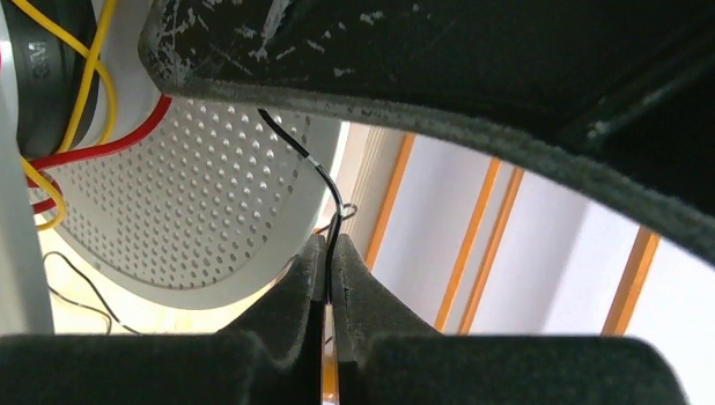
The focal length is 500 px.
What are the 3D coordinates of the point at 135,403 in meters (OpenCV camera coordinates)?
(-0.014, 0.013, 0.031)

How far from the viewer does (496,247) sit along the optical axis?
0.572 meters

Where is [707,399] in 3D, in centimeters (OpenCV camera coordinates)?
(35.9, 20.2, 53.5)

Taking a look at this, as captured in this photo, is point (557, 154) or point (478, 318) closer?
point (557, 154)

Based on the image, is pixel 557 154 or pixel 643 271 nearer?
pixel 557 154

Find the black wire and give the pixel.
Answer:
(331,184)

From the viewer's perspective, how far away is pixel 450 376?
0.107 ft

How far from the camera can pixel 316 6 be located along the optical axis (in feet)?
0.233

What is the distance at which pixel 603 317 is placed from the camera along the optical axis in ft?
1.813

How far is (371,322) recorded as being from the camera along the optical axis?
0.082 meters

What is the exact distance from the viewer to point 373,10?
0.216 feet

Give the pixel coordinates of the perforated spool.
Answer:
[203,192]

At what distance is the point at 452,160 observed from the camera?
23.67 inches

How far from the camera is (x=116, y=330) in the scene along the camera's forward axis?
1.085 feet

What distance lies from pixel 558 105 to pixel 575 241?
56.7cm

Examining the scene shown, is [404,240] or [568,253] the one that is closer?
[568,253]

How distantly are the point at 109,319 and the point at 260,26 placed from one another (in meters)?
0.303

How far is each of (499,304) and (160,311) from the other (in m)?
0.395
